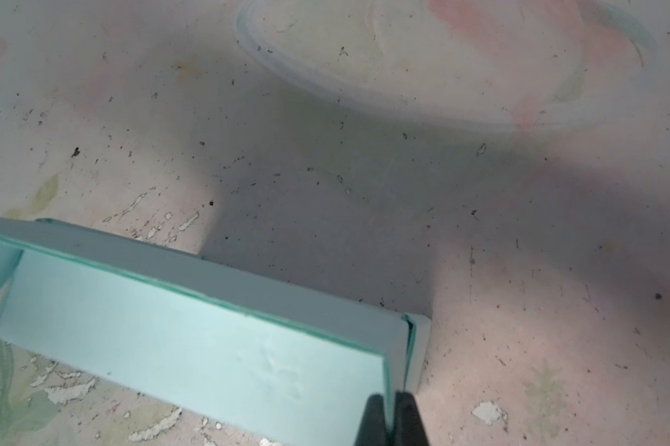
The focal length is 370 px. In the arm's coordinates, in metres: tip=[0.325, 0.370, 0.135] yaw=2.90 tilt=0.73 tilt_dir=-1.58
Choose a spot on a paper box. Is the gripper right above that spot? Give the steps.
Paper box: at (191, 341)
Going straight down, the gripper lands at: (424, 350)
Gap right in the picture ≈ -0.061 m
Gap up in the picture ≈ 0.015 m
Picture right, in the arm's axes = (cos(yaw), sin(yaw)) = (cos(2.90), sin(2.90)) = (-0.971, 0.239)
Picture up, in the arm's axes = (-sin(yaw), cos(yaw)) = (-0.239, -0.971)
Move = gap right × picture right + gap up × picture up = -0.061 × (-0.971, 0.239) + 0.015 × (-0.239, -0.971) = (0.056, -0.029) m
New position = tip + move = (0.325, 0.370) + (0.056, -0.029) = (0.381, 0.341) m
Distance to move = √(0.056² + (-0.029)²) = 0.063 m
Lined up (within 0.02 m)? 0.063 ≥ 0.02, so no
